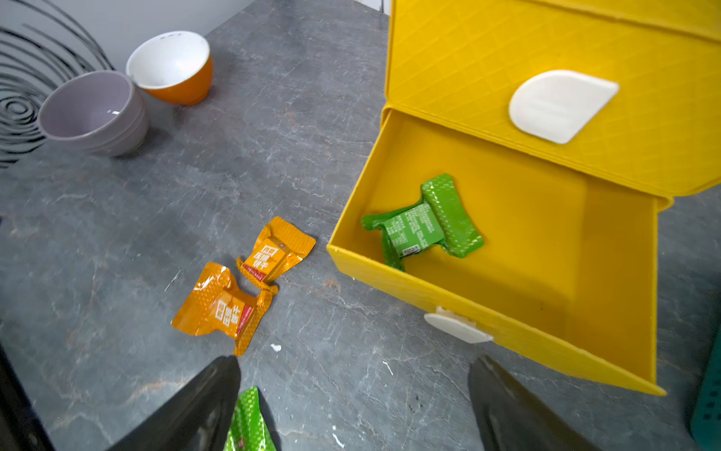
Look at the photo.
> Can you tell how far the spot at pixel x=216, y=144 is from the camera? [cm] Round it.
37 centimetres
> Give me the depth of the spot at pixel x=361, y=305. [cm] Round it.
28 centimetres
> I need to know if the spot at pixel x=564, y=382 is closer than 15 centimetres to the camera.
No
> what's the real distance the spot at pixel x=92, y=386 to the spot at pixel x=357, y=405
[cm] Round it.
27 centimetres
